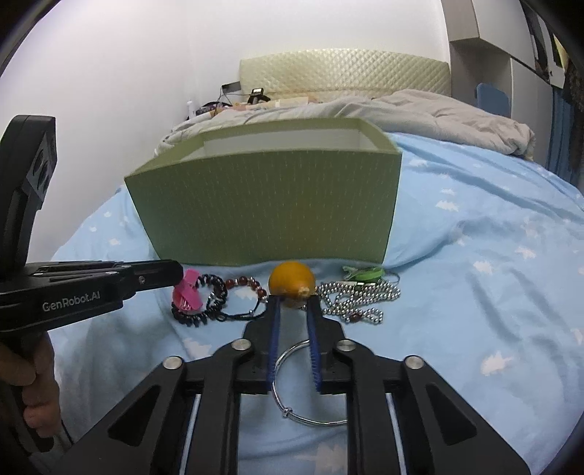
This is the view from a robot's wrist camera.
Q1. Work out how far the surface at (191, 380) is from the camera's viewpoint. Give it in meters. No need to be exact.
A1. About 0.06 meters from the camera.

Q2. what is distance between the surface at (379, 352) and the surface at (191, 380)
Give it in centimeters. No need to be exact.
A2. Around 12 centimeters, point to point.

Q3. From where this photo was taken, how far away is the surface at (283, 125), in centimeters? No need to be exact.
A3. Roughly 28 centimeters from the viewpoint.

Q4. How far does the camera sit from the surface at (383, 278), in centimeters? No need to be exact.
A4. 18 centimeters or so.

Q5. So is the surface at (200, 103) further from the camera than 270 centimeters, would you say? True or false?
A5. False.

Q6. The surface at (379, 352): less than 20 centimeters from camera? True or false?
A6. True.

